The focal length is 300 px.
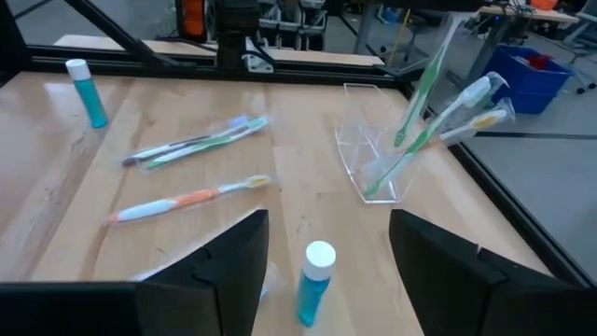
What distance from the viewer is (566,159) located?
2.195 meters

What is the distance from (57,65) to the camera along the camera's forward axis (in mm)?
524

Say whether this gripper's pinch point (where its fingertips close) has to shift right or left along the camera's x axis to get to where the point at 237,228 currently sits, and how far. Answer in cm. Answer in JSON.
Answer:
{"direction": "left", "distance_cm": 2.9}

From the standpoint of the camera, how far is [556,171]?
205.5 centimetres

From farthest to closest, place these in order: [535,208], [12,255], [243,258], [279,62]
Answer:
[535,208], [279,62], [12,255], [243,258]

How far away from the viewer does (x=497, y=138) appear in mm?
2293

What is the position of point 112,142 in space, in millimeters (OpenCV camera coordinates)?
(-258, -38, 413)

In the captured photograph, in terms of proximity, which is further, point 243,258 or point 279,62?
point 279,62

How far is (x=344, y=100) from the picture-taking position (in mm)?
593

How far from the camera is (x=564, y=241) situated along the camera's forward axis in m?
1.568

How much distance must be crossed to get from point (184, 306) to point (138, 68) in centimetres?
61.0

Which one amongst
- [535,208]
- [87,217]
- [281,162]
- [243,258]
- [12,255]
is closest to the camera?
[243,258]

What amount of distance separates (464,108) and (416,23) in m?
2.929

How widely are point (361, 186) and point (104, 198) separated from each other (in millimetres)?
312

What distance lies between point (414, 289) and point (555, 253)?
377mm

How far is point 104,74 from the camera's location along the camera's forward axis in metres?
0.542

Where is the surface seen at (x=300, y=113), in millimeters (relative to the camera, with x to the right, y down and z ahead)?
(2, -100, 535)

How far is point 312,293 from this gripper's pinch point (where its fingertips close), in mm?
148

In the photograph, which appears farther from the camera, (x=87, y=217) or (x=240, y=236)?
(x=87, y=217)

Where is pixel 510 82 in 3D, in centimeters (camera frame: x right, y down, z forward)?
(177.6, -73.3, 251.3)

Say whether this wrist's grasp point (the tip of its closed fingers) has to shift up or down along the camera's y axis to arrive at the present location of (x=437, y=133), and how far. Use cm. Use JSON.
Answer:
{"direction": "up", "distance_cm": 5.7}

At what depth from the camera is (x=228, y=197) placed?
0.367 m

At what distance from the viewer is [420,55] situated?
309.1cm

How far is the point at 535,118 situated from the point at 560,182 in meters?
0.900

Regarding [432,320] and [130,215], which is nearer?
[432,320]

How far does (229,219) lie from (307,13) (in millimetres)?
2041

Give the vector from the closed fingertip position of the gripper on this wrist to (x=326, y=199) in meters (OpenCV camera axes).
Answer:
(0.023, 0.019, 0.278)
